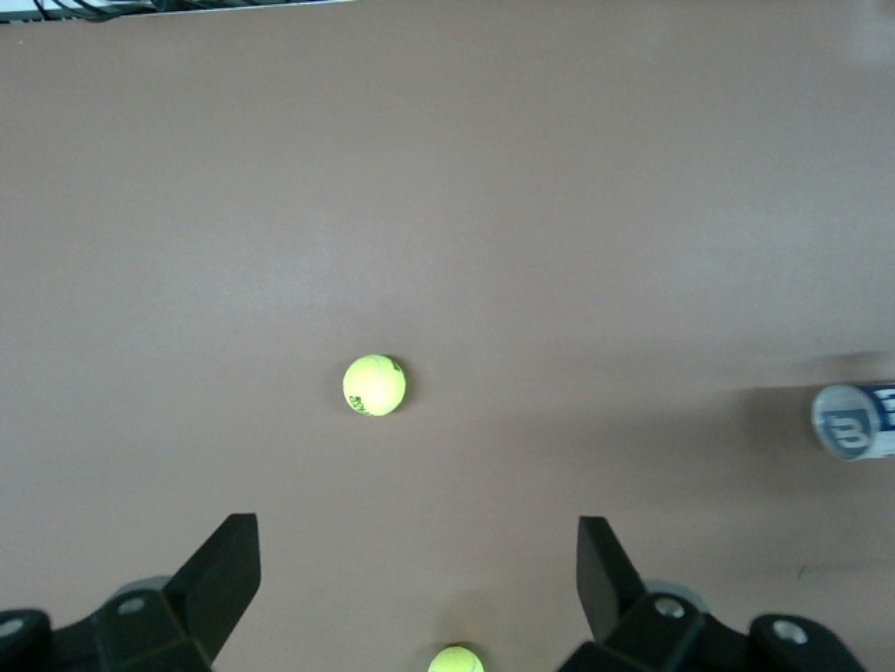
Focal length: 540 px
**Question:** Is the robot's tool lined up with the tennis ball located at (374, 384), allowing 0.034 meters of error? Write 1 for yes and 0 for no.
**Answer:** 0

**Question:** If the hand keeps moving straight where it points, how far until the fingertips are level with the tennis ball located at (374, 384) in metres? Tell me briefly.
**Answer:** About 0.418 meters along the axis.

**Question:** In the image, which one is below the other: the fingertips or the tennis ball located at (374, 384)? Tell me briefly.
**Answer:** The fingertips appear below the tennis ball located at (374, 384) in the image.

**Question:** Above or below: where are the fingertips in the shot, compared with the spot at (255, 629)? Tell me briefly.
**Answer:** In the shot, the fingertips are above the spot at (255, 629).

